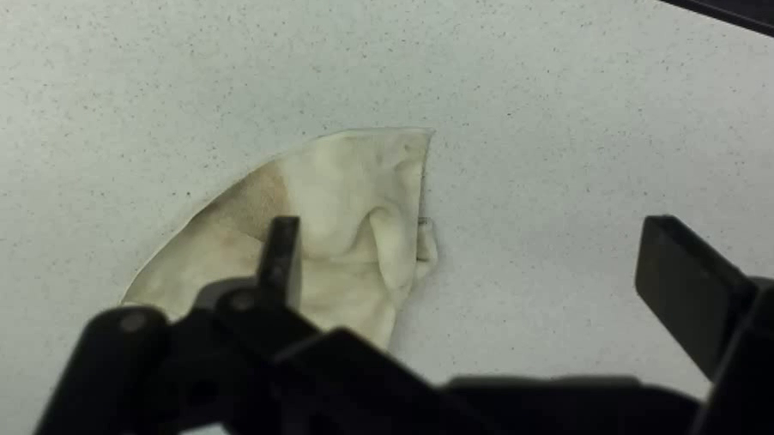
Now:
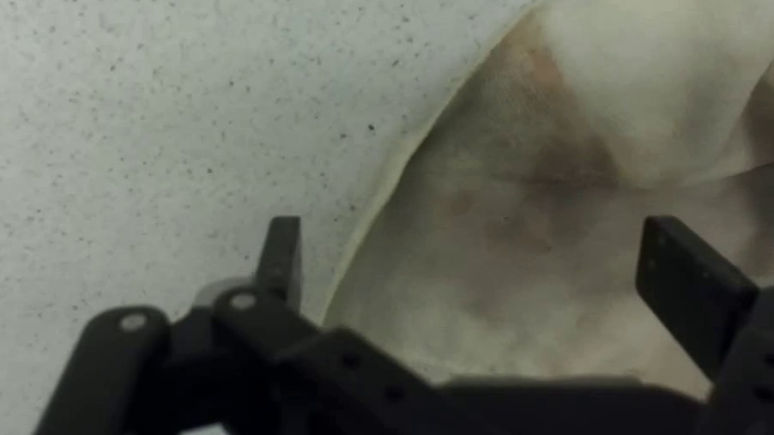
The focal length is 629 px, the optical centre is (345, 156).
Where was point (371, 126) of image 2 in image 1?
[188, 192]
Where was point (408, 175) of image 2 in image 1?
[203, 221]
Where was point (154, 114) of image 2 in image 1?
[81, 160]
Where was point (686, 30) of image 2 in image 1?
[347, 187]
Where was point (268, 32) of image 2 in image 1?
[145, 137]
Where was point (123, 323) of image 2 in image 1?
on the gripper
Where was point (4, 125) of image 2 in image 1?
[6, 147]
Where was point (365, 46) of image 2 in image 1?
[192, 155]
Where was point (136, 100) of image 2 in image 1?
[73, 152]
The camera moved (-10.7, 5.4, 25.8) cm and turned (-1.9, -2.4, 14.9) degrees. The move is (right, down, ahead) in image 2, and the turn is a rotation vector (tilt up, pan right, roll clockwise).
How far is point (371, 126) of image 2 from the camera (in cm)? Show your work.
In image 1: (188, 192)
Lens distortion: small
Corrected for the turn = (188, 192) rotated by (1.9, 2.4, -14.9) degrees = (227, 206)
Parallax in x = 227 - 371 = -144 px
Pixels from centre = 227 - 345 = -118 px
Depth = (focal length * move right - pixels from centre * move ahead) / parallax = (629 * (-10.7) - (-118) * 25.8) / (-144) = (-6730.3 - (-3044.4)) / (-144) = -3685.9 / (-144) = 25.6 cm
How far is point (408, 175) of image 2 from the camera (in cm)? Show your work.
In image 1: (203, 221)
Lens distortion: small
Corrected for the turn = (203, 221) rotated by (1.9, 2.4, -14.9) degrees = (249, 230)
Parallax in x = 249 - 408 = -159 px
Pixels from centre = 249 - 345 = -96 px
Depth = (focal length * move right - pixels from centre * move ahead) / parallax = (629 * (-10.7) - (-96) * 25.8) / (-159) = (-6730.3 - (-2476.8)) / (-159) = -4253.5 / (-159) = 26.8 cm
